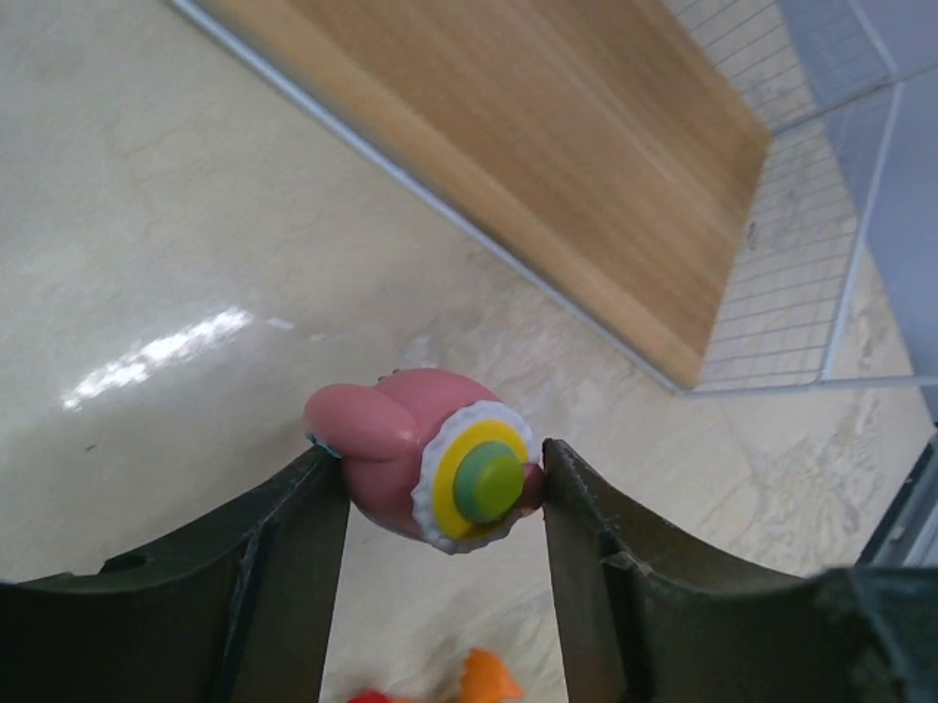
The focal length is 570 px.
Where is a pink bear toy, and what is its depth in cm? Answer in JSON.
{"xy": [441, 469], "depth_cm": 11.4}
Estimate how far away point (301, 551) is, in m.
0.102
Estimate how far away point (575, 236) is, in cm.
27.1
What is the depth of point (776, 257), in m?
0.308
